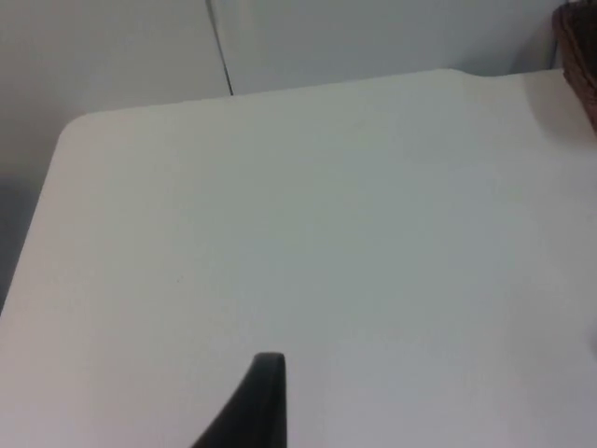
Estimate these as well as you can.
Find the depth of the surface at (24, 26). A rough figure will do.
I'd estimate 63 centimeters.
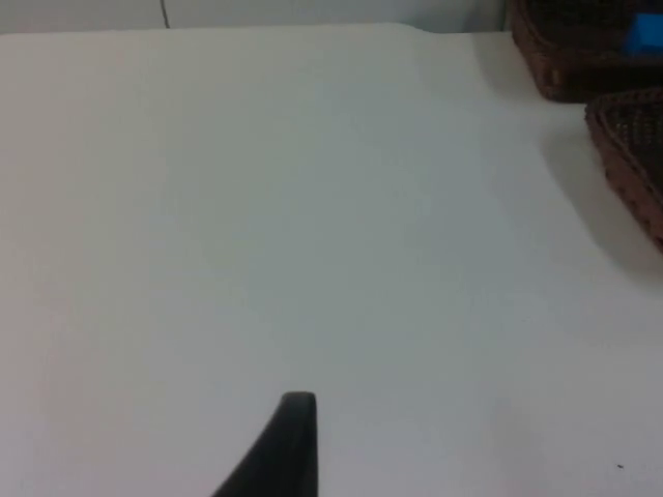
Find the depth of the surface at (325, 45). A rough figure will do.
I'd estimate 72 centimeters.
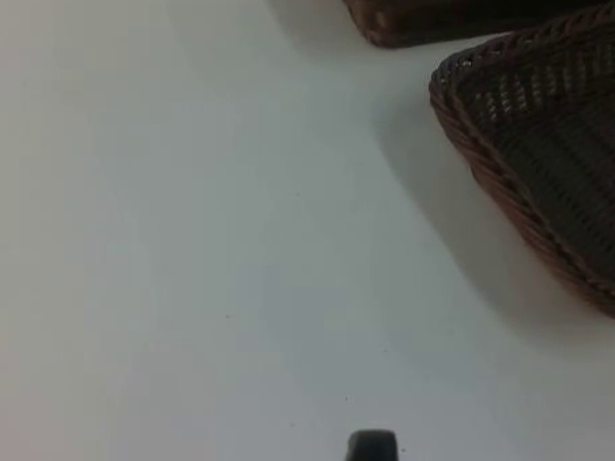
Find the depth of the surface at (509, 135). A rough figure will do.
I'd estimate 52 centimeters.
